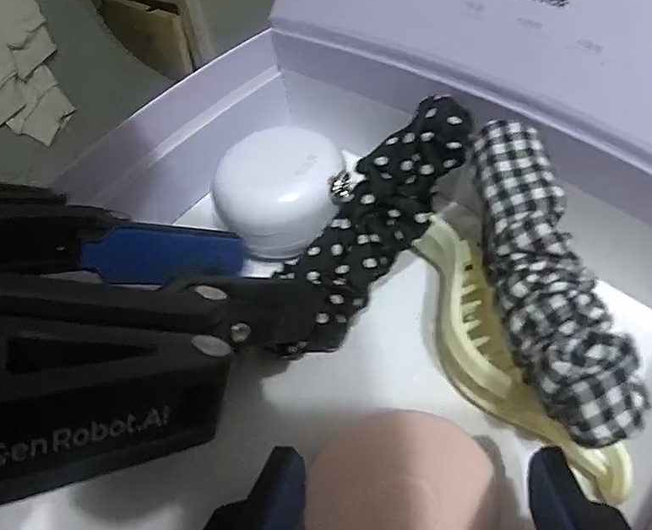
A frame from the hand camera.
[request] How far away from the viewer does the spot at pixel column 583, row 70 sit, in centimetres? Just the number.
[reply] 13.4
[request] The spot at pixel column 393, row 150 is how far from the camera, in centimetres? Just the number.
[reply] 16.1
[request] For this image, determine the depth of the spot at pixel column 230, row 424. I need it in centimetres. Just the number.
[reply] 16.0
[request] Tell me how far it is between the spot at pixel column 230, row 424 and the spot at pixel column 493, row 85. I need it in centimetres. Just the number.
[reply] 13.7
